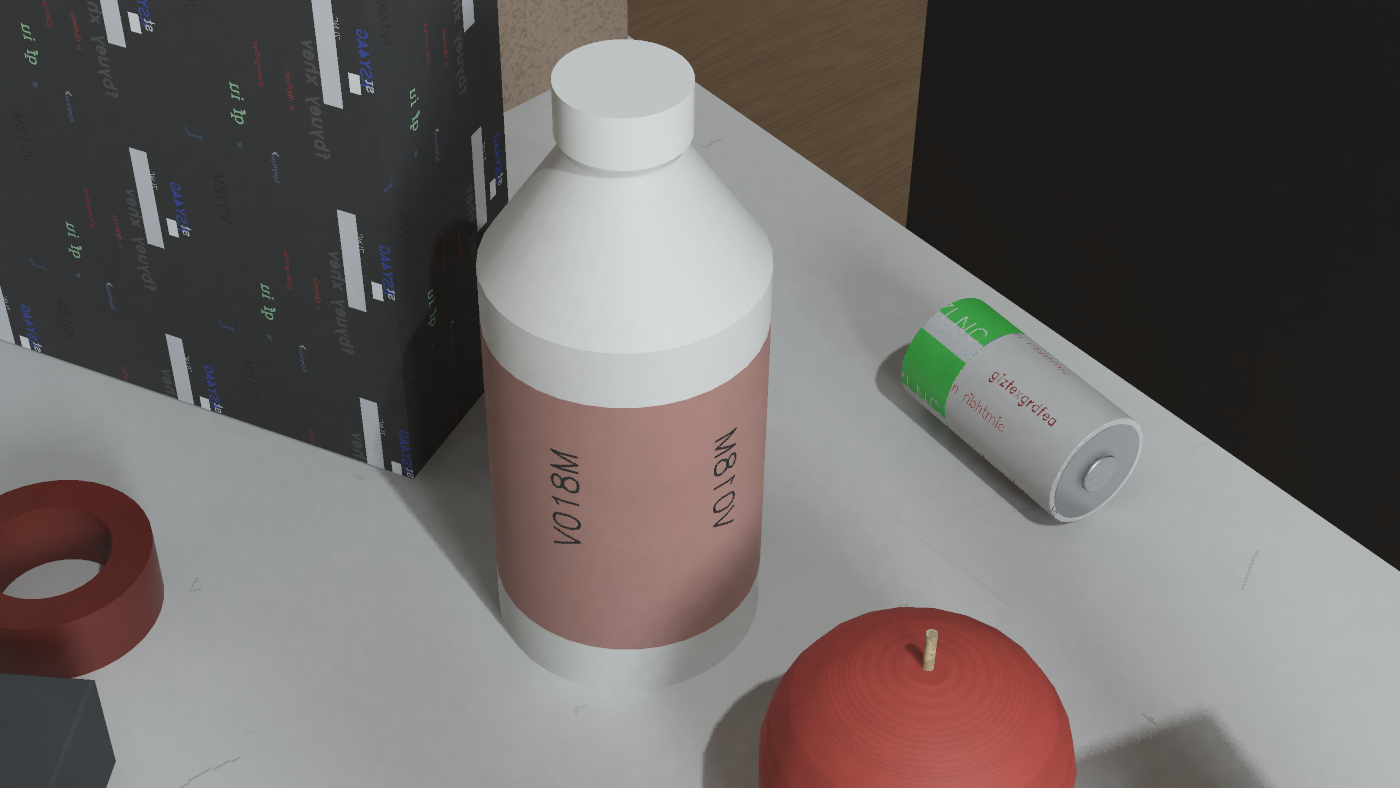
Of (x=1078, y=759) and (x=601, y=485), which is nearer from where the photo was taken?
(x=601, y=485)

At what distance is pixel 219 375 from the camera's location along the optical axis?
58.5 cm

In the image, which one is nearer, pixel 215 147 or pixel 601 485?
pixel 601 485

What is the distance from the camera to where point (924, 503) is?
573 mm

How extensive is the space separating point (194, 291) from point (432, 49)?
0.338 ft

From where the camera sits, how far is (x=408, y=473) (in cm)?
57.6

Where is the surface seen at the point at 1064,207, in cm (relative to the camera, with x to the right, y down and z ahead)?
(16.2, -8.3, 94.9)

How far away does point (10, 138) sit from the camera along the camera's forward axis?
561mm

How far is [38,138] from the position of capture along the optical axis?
1.824 feet

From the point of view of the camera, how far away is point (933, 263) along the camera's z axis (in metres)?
0.652

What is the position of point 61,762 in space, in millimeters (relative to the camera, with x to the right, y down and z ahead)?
(-139, 80, 466)

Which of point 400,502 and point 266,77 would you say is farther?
point 400,502

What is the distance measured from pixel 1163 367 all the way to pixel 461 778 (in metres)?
0.520

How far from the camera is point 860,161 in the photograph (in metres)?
2.252

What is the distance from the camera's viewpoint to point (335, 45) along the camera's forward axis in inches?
19.33

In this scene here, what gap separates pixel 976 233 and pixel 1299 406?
18.8 centimetres

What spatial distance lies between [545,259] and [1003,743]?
0.455 ft

